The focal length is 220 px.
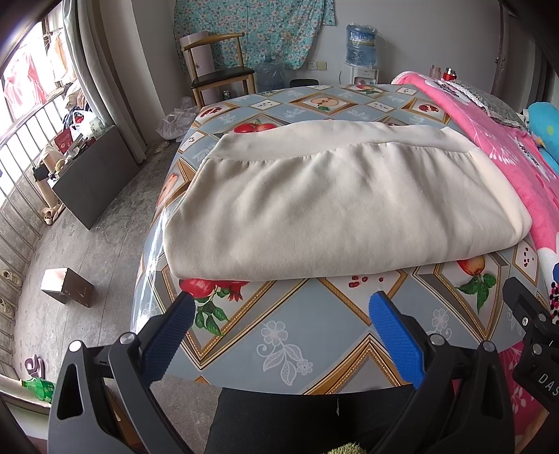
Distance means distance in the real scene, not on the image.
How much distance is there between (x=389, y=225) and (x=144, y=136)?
6.246ft

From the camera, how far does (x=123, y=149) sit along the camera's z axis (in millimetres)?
1057

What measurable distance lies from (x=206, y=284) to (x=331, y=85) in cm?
66.9

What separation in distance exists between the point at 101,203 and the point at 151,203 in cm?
44.3

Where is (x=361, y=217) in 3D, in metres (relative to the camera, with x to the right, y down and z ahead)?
(0.078, -0.018, 0.194)

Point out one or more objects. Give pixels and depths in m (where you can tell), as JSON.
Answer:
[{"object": "wooden chair", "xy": [220, 73], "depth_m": 1.115}, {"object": "small box", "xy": [68, 286]}, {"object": "table", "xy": [290, 335], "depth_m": 0.171}, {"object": "cream garment", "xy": [335, 206]}]

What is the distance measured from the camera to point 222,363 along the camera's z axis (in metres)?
0.16

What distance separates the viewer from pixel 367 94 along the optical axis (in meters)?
0.50

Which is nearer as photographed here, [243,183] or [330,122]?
[243,183]

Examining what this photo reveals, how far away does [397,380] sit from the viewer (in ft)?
0.44

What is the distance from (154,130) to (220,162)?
1.63m

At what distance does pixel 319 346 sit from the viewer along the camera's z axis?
163 mm

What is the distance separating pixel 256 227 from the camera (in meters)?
0.20

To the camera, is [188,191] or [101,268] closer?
[188,191]

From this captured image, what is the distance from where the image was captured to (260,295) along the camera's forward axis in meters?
0.19

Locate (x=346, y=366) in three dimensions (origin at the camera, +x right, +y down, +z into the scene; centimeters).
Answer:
(5.6, 11.0, 15.1)

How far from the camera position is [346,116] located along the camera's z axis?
0.40m
